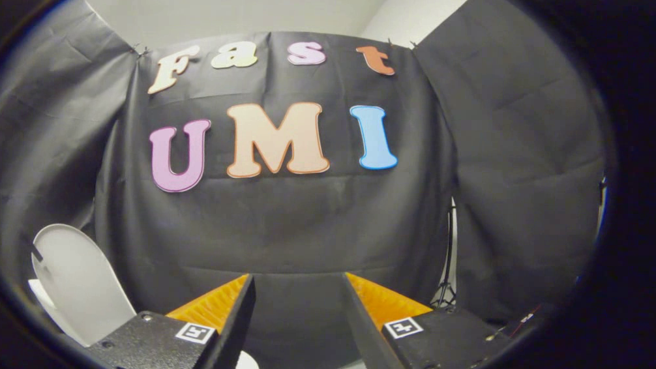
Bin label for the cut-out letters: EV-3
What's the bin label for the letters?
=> The bin label for the cut-out letters is EV-3.
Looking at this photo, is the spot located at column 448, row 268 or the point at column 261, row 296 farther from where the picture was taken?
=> The spot located at column 448, row 268
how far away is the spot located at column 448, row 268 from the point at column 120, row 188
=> 145.9cm
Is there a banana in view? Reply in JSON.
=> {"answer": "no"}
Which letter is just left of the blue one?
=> A big orange M is just to the left of the blue letter.
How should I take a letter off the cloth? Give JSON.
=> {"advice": "Hold it by its edges and lift it away slowly so that neither it nor the cloth is torn or bent."}
